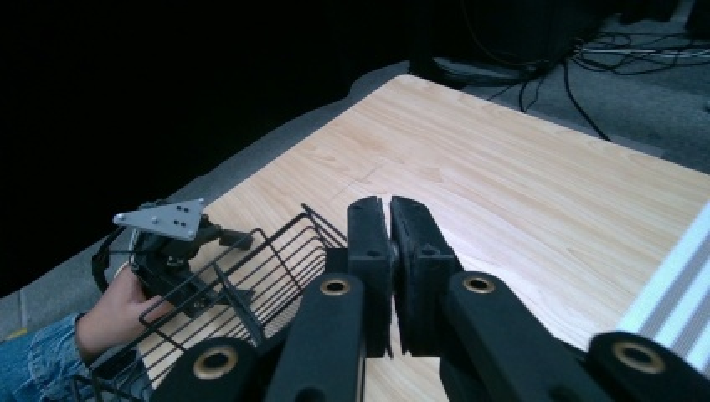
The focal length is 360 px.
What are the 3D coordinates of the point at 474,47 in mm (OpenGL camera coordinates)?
(557, 709, -1663)

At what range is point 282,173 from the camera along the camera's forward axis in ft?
1.877

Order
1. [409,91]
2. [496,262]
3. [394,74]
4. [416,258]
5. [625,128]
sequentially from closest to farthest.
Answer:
[416,258] < [496,262] < [409,91] < [625,128] < [394,74]

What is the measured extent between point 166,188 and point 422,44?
1.293 m

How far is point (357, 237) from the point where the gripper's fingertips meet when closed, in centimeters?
2.7

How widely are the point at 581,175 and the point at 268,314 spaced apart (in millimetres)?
413

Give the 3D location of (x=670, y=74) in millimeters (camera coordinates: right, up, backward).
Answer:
(1318, 530, -1500)

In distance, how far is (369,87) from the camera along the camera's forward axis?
1.858 m

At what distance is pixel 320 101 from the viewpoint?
1.810 m

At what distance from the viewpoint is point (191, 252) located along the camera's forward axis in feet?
1.399

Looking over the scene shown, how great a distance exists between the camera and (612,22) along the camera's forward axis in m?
1.856

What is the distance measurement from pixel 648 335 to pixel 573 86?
62.29 inches

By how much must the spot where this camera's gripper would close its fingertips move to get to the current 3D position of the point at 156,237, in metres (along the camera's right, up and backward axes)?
(-0.203, -0.026, -0.243)

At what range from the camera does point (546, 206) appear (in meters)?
0.427

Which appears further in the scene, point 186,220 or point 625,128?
point 625,128

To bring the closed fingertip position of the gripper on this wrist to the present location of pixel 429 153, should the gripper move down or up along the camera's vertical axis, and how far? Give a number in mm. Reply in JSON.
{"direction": "up", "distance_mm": 80}

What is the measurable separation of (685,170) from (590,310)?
0.229 metres

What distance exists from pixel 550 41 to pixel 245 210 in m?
1.547

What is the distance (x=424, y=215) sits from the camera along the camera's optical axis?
97 mm

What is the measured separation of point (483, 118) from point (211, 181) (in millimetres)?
1396

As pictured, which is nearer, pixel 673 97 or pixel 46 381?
pixel 46 381

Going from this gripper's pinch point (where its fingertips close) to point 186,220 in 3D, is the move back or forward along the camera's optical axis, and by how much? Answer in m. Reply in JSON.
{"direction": "forward", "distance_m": 0.248}

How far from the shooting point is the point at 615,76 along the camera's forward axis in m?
1.570

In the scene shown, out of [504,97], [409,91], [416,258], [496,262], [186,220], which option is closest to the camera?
[416,258]

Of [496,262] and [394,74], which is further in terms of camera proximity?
[394,74]

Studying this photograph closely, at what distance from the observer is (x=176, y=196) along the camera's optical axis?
162.2 cm

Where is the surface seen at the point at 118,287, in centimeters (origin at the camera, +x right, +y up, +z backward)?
(-25.6, -9.3, -39.3)
